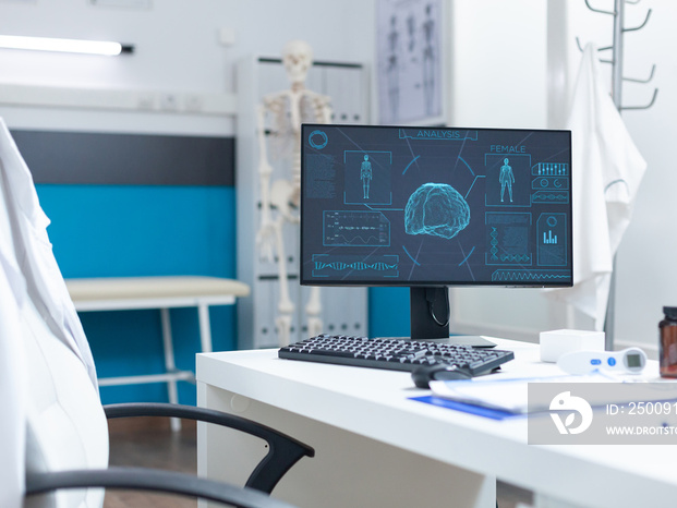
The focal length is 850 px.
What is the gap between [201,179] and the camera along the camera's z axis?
4406mm

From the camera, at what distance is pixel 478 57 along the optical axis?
377 cm

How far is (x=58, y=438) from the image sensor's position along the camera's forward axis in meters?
1.11

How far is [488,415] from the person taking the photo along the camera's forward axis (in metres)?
1.01

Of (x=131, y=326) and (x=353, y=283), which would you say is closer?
(x=353, y=283)

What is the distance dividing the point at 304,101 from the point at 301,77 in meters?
0.12

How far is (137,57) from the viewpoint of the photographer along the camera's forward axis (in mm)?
4302

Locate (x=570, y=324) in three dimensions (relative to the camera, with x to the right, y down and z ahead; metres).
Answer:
(0.85, 0.26, 3.10)

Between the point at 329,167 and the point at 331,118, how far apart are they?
2.70m

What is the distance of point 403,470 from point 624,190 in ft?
4.48

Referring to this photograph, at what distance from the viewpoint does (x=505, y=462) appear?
0.92 meters

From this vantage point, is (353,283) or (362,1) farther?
(362,1)

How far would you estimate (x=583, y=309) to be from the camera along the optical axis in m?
2.69

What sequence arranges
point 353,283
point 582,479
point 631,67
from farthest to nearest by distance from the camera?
point 631,67 > point 353,283 > point 582,479

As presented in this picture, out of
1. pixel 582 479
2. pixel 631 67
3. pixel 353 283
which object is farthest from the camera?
pixel 631 67

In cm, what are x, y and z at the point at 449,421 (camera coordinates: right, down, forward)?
(13, 20, 100)

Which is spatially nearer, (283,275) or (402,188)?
(402,188)

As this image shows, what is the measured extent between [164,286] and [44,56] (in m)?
1.35

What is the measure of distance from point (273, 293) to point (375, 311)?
1.92ft

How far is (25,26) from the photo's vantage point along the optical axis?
13.4ft

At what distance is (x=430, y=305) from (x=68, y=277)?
2875 millimetres

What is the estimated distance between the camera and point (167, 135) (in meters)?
4.33

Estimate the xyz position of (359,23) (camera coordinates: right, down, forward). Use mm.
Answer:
(114, -1269, 4663)
